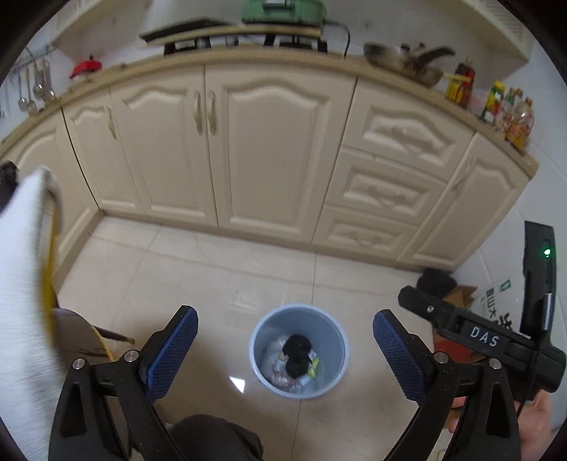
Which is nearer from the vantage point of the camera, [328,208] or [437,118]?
[437,118]

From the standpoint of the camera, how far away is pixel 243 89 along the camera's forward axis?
41.4 centimetres

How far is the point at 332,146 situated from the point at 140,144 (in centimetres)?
57.0

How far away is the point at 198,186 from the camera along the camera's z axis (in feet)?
2.18

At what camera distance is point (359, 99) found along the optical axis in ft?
1.29

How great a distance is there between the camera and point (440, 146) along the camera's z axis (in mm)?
422

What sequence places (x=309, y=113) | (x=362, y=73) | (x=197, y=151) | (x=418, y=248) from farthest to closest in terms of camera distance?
(x=418, y=248), (x=197, y=151), (x=309, y=113), (x=362, y=73)

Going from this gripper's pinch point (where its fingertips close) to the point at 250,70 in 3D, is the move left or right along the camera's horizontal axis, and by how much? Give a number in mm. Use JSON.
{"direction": "left", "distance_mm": 73}

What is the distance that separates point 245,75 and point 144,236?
0.73m

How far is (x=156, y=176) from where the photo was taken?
2.116ft

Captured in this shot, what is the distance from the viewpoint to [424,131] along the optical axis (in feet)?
1.34

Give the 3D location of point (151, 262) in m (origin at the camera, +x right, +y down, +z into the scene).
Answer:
(-0.499, 0.052, 0.747)

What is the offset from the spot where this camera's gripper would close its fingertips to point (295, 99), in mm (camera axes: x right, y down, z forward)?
(24, -363, 290)

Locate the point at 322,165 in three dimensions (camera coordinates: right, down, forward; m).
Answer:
(0.097, -0.213, 0.551)

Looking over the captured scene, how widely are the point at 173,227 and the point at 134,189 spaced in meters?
0.24

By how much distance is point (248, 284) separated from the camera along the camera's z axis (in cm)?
74.3

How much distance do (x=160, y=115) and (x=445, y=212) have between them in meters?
0.88

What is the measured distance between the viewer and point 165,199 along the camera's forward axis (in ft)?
2.38

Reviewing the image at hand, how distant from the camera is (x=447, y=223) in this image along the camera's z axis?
605mm

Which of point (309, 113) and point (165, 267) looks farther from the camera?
point (165, 267)

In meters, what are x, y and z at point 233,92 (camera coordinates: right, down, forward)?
(-0.116, -0.357, 0.419)

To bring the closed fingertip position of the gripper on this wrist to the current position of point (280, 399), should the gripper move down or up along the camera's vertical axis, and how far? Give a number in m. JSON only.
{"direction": "down", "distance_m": 0.374}

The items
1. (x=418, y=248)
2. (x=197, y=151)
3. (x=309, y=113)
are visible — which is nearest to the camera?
(x=309, y=113)

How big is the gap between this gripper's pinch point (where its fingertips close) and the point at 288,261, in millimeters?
695

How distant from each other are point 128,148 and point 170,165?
175 mm

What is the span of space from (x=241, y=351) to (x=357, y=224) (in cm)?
52.1
